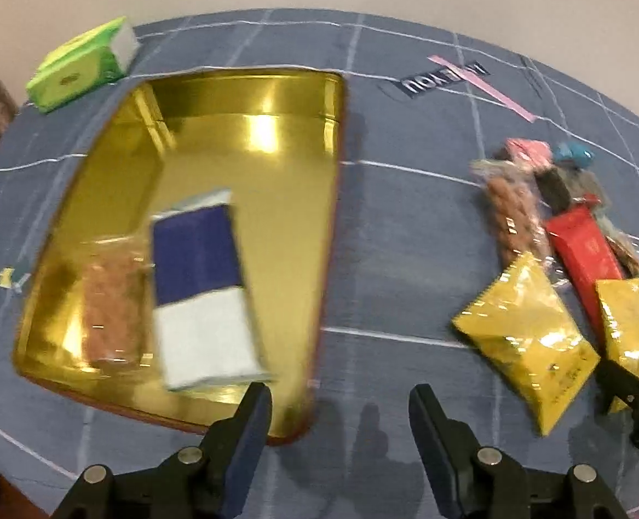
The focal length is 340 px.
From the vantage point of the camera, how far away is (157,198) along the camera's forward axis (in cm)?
22.7

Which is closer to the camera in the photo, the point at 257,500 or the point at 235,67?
the point at 257,500

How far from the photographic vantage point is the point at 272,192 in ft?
0.744

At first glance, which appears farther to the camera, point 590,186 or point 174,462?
point 590,186

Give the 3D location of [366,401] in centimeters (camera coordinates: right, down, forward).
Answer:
(2.5, 7.5, 16.7)

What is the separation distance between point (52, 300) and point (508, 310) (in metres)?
0.284

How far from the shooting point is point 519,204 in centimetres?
20.1

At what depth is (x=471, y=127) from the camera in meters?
0.265

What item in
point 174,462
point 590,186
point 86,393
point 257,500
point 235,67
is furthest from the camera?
point 235,67

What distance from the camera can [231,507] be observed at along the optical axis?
6.1 cm

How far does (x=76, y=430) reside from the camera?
0.501ft

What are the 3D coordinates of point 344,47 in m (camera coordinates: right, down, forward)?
(0.024, -0.239, 0.321)

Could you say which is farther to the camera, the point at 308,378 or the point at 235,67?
the point at 235,67

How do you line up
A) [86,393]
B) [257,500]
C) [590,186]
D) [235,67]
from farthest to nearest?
[235,67] > [590,186] > [86,393] > [257,500]

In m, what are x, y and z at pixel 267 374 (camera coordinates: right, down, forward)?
(-0.027, 0.059, 0.165)

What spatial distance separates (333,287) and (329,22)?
1.183 feet

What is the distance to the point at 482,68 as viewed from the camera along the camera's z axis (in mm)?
319

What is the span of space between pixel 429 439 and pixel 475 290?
136mm

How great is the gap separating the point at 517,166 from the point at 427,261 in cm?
11.1

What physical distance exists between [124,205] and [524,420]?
0.313m

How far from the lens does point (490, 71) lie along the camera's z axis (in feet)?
1.045

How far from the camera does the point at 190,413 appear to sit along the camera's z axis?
0.532ft

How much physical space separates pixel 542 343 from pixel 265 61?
35.0 centimetres
